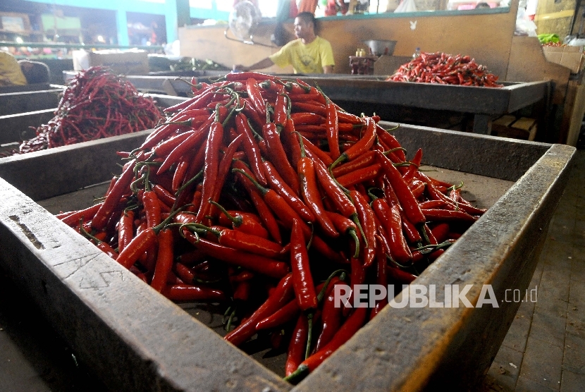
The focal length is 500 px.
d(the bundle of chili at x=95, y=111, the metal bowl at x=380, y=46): 1.9 m
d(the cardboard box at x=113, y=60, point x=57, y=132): 1.5 m
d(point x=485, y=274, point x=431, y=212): 0.3 m
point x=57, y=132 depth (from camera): 1.8 m
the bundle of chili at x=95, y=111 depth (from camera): 1.8 m
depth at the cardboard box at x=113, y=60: 3.1 m
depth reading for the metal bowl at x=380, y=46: 3.1 m
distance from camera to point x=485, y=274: 0.9 m
